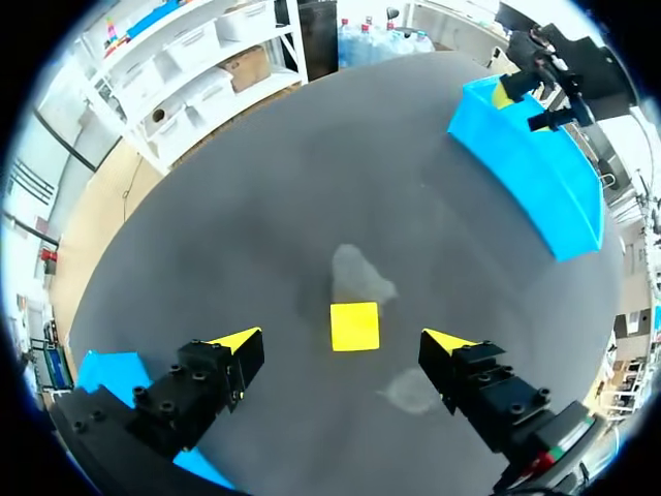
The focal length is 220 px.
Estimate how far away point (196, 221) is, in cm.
18.7
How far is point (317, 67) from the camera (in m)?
1.140
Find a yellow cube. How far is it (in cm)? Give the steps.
Pixel: (354, 320)
Opposite edges: (332, 327), (378, 325)
Size in pixels = √((378 - 332)² + (327 - 325)²) = 46 px
Actual size ≈ 2.9 cm
Depth = focal length · actual size / size in pixels = 220 · 2.9 / 46 = 13.9 cm
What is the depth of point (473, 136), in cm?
18.4
